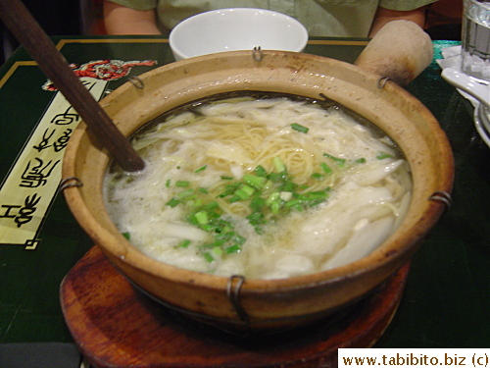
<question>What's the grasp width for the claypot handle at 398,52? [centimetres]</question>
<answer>4.3</answer>
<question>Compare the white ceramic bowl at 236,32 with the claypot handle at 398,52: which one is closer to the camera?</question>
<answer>claypot handle</answer>
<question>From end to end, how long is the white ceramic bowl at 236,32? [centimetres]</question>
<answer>12.3</answer>
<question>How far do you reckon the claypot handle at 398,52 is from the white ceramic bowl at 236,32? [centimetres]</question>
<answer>18.6</answer>
